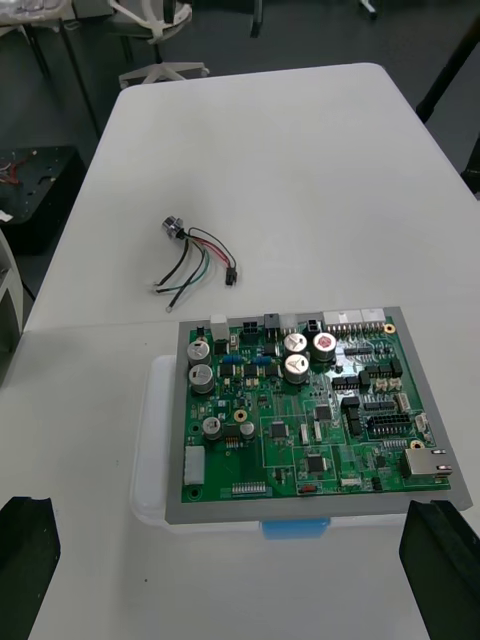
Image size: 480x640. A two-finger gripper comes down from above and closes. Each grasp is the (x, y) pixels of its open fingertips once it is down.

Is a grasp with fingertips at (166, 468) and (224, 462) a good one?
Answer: Yes

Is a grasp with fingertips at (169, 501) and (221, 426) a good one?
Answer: No

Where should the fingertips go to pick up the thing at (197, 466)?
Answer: [[151, 471], [239, 459]]

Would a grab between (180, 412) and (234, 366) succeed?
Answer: Yes

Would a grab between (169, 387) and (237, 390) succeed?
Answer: Yes

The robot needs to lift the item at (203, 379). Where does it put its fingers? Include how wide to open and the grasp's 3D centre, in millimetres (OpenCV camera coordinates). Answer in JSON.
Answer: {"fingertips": [[178, 391], [227, 376]], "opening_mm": 39, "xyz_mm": [-24, 48, 302]}

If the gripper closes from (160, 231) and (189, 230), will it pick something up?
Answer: Yes

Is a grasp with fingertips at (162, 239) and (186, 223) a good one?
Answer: Yes

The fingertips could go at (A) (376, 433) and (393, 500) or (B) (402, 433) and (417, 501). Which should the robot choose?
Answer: B

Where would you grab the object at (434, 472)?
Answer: [[415, 437], [432, 497]]

